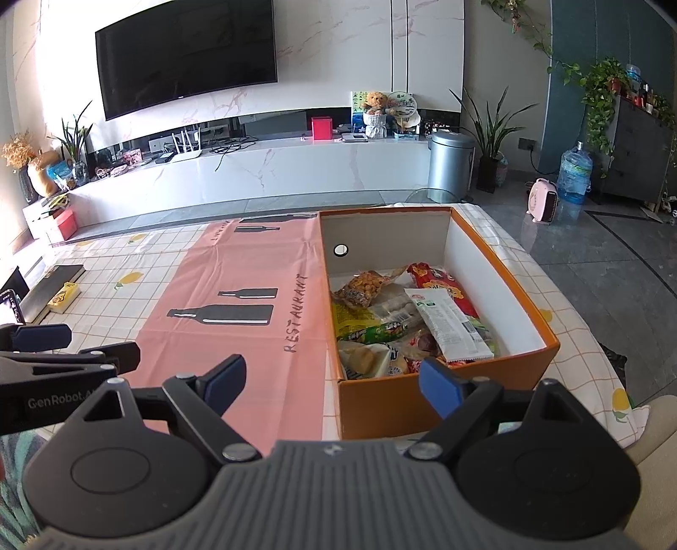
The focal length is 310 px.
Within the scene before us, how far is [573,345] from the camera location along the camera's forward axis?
1.189ft

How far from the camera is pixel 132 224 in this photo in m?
1.70

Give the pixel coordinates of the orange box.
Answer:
(423, 406)

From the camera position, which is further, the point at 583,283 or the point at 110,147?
the point at 110,147

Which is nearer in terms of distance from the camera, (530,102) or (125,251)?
(125,251)

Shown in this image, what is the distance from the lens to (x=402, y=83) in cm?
167.7

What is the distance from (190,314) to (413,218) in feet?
1.24

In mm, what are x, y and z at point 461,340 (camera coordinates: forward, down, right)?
(323, 61, 138)

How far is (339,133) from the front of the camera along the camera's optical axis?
1859 mm

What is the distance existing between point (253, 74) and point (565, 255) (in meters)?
1.97

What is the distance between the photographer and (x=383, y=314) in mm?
417

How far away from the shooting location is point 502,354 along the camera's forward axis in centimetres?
34.9

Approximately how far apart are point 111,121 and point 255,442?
2.34 metres

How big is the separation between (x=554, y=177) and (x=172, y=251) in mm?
2706

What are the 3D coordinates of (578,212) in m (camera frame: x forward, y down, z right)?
(1.729, -0.520, 1.742)

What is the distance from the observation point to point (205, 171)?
1693 mm

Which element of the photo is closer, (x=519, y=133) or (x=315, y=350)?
(x=315, y=350)

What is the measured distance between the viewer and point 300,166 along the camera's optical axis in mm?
1750
